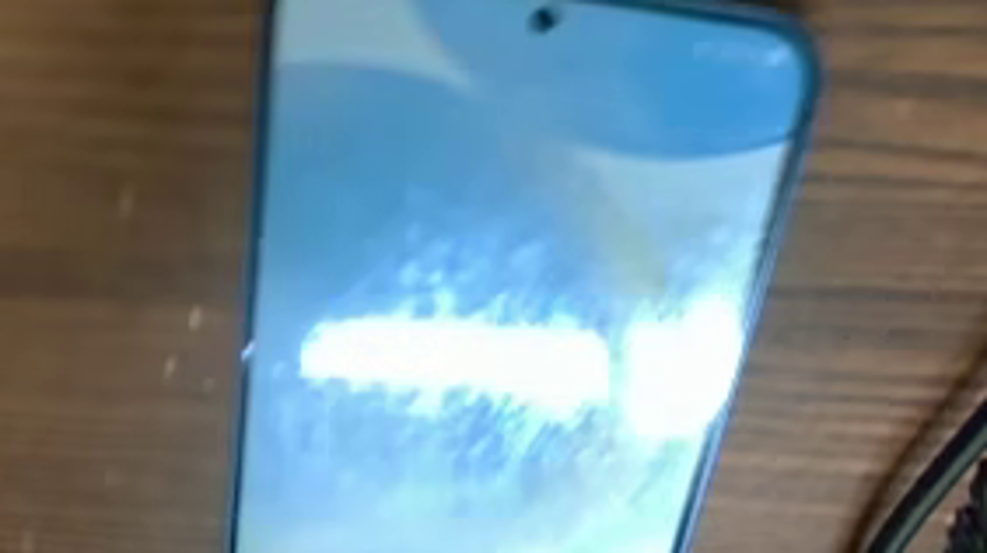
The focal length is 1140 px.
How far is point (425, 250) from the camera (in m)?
0.17
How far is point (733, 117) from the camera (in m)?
0.15
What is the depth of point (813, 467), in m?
0.19
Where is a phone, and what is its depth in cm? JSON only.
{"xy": [530, 124], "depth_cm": 15.8}
